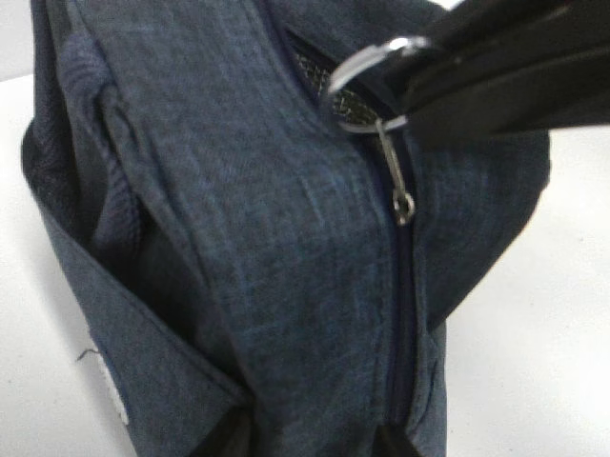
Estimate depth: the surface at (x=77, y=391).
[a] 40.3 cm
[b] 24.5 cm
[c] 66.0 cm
b

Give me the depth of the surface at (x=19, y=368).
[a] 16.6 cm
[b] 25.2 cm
b

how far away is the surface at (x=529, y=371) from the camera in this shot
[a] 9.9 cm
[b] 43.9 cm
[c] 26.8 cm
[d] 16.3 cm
c

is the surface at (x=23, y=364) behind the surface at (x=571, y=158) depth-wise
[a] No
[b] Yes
a

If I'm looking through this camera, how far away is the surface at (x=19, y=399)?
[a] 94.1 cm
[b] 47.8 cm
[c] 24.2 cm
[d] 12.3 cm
c

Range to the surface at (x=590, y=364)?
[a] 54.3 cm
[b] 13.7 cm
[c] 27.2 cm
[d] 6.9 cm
c

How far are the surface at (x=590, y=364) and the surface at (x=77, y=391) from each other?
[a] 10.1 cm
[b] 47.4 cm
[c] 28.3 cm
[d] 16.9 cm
c

